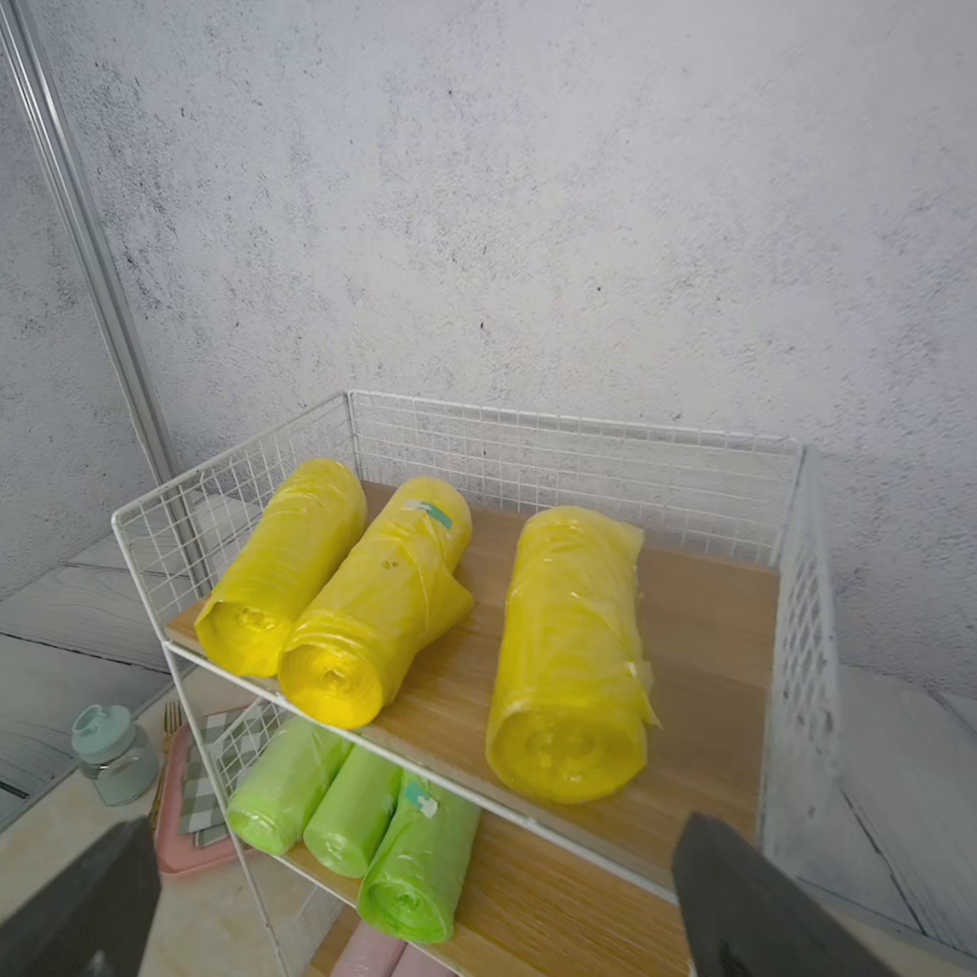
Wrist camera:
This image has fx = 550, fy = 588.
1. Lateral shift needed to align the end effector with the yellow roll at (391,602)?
1.5 cm to the left
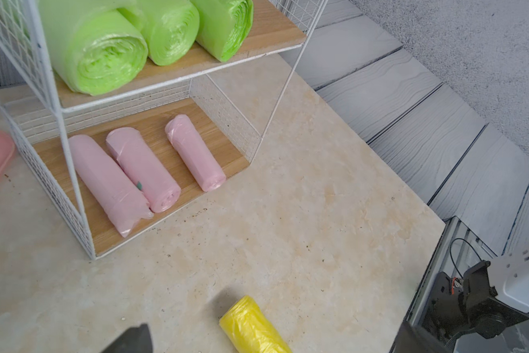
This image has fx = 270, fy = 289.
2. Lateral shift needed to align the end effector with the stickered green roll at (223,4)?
3.5 cm to the left
